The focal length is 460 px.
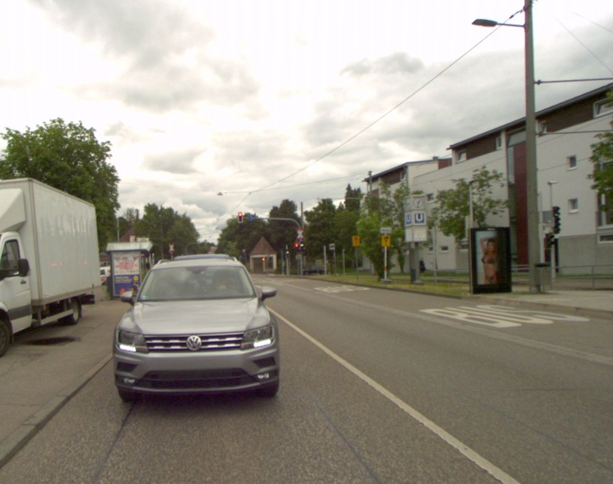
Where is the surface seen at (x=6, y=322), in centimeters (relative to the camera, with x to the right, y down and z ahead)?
(-534, 142, 726)

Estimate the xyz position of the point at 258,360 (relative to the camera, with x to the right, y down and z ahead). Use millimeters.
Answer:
(-531, 1230, 4739)

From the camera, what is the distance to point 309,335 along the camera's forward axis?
34.7 feet

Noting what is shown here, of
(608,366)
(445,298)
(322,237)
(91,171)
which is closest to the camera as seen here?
(608,366)

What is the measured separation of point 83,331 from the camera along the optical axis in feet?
35.5

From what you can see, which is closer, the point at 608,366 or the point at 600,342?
the point at 608,366

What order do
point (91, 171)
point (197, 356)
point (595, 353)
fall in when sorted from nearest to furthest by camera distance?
point (197, 356), point (595, 353), point (91, 171)

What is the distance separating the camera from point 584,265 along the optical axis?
109ft

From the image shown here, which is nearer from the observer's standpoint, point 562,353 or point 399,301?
point 562,353

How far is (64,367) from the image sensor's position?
6.90 m

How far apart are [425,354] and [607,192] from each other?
22.2 m

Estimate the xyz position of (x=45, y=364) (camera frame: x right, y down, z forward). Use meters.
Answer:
(-4.51, 2.10, 7.15)

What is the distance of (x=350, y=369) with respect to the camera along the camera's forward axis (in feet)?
24.1

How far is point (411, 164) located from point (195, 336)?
47.5m

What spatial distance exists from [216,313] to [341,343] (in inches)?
187

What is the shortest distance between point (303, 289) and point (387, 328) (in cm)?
1686

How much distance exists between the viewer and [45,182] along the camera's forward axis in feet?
140

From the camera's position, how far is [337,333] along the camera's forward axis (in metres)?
10.9

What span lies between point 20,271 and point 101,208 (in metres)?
38.3

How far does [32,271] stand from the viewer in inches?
331

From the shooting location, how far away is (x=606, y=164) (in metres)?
28.1

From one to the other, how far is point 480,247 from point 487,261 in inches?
23.9

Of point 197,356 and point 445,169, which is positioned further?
point 445,169
